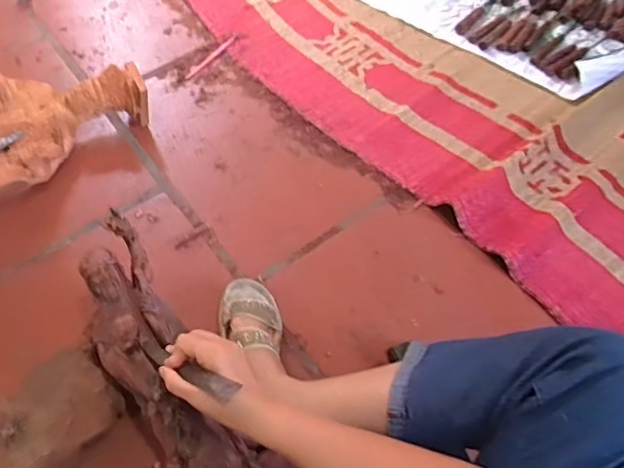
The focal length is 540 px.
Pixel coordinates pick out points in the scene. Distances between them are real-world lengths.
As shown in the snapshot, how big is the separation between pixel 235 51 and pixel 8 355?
74.0 centimetres

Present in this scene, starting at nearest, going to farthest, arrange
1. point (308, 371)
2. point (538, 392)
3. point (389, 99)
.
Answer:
point (538, 392) < point (308, 371) < point (389, 99)

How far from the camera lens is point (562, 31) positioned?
119.2cm

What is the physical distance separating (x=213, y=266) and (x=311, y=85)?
437 millimetres

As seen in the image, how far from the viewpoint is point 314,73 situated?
108.9cm

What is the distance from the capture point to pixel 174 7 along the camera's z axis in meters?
1.186

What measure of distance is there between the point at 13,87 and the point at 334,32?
2.197 ft

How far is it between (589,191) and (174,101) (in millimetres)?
750

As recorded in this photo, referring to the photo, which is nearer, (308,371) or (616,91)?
(308,371)

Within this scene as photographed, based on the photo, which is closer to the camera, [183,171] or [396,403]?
[396,403]

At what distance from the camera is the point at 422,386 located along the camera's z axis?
61.3cm

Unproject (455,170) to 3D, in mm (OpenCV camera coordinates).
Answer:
(243, -112, 999)

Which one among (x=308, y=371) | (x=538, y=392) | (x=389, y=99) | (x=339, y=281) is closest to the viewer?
(x=538, y=392)

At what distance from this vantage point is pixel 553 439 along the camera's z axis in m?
0.540

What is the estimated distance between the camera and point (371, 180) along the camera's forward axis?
0.976 metres

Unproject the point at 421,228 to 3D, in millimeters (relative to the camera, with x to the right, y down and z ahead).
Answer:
(172, -9, 930)

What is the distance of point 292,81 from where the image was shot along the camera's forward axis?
42.29 inches

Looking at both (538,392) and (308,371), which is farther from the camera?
(308,371)

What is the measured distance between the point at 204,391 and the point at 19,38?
98.0cm

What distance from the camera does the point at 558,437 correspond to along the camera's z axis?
21.23 inches

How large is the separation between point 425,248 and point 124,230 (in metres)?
0.493

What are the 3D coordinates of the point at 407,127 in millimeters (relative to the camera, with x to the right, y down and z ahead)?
(171, -201, 1055)

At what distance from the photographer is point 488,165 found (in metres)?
0.988
